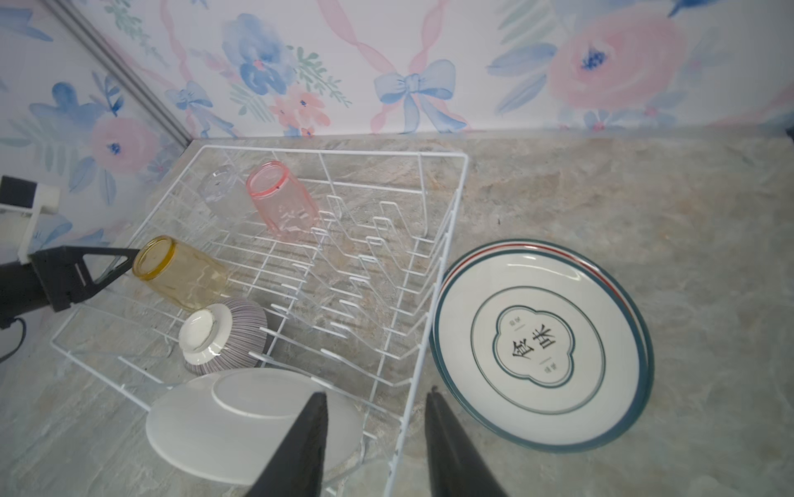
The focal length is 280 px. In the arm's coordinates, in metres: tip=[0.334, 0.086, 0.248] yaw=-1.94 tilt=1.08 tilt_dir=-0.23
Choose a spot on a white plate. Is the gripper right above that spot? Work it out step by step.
White plate: at (219, 423)
Where the gripper would land: (432, 436)
Gap right in the image ≈ -0.139 m
Gap up in the image ≈ 0.005 m
Image right, in the arm's axes = (cos(yaw), sin(yaw)) = (cos(-1.94), sin(-1.94)) = (-0.361, -0.933)
Image up, in the arm's axes = (-sin(yaw), cos(yaw)) = (0.933, -0.361)
Move = gap right · image right + gap up · image up = -0.139 · (-0.361, -0.933) + 0.005 · (0.933, -0.361) = (0.055, 0.128) m
New position = tip + move = (0.334, 0.086) + (0.055, 0.128) = (0.389, 0.214) m
Length of the move = √(0.055² + 0.128²) = 0.139 m
Lined up (within 0.02 m)? 0.139 ≥ 0.02, so no
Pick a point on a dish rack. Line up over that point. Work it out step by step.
Dish rack: at (345, 285)
Where the gripper would land: (432, 436)
Gap right in the image ≈ -0.104 m
Gap up in the image ≈ 0.175 m
Image right, in the arm's axes = (cos(yaw), sin(yaw)) = (cos(-1.94), sin(-1.94)) = (-0.361, -0.933)
Image up, in the arm's axes = (-sin(yaw), cos(yaw)) = (0.933, -0.361)
Move = gap right · image right + gap up · image up = -0.104 · (-0.361, -0.933) + 0.175 · (0.933, -0.361) = (0.201, 0.034) m
New position = tip + move = (0.334, 0.086) + (0.201, 0.034) = (0.535, 0.120) m
Length of the move = √(0.201² + 0.034²) = 0.204 m
Lined up already (within 0.02 m)? 0.204 ≥ 0.02, so no
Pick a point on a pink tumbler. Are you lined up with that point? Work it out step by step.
Pink tumbler: at (285, 204)
Where the gripper would land: (432, 436)
Gap right in the image ≈ -0.169 m
Gap up in the image ≈ 0.262 m
Image right, in the arm's axes = (cos(yaw), sin(yaw)) = (cos(-1.94), sin(-1.94)) = (-0.361, -0.933)
Image up, in the arm's axes = (-sin(yaw), cos(yaw)) = (0.933, -0.361)
Move = gap right · image right + gap up · image up = -0.169 · (-0.361, -0.933) + 0.262 · (0.933, -0.361) = (0.305, 0.063) m
New position = tip + move = (0.334, 0.086) + (0.305, 0.063) = (0.639, 0.149) m
Length of the move = √(0.305² + 0.063²) = 0.311 m
Lined up (within 0.02 m)? 0.311 ≥ 0.02, so no
